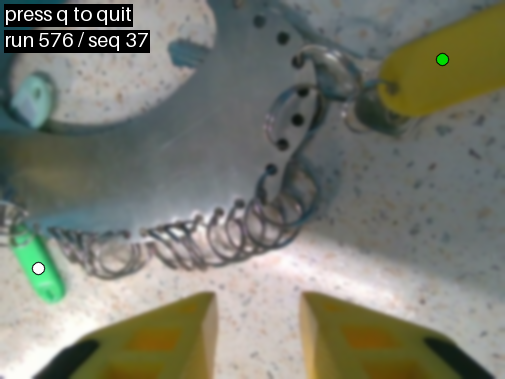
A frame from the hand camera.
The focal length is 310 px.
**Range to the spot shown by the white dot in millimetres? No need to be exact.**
169 mm.

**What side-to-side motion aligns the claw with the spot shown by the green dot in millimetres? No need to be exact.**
Right: 52 mm.

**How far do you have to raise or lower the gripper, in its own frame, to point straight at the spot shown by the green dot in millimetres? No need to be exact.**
Up: 68 mm.

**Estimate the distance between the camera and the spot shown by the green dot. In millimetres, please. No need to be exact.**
87 mm.

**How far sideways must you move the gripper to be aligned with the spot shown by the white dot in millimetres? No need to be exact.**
Left: 121 mm.

